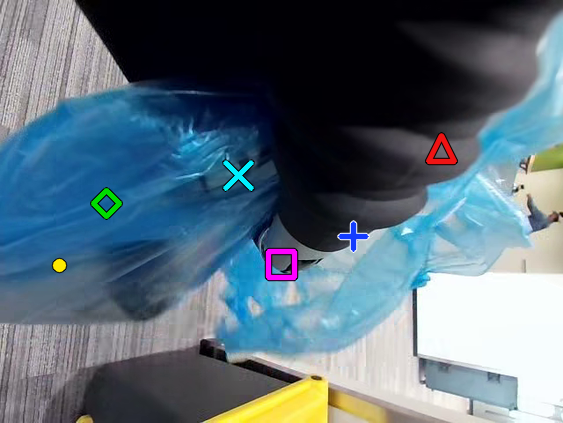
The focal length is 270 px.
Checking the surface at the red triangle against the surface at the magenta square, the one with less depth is the surface at the red triangle.
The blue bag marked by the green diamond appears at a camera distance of 79 mm.
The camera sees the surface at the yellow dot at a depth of 93 mm.
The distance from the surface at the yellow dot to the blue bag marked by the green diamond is 36 mm.
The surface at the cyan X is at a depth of 77 mm.
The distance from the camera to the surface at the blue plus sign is 83 mm.
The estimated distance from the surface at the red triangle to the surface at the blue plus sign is 38 mm.
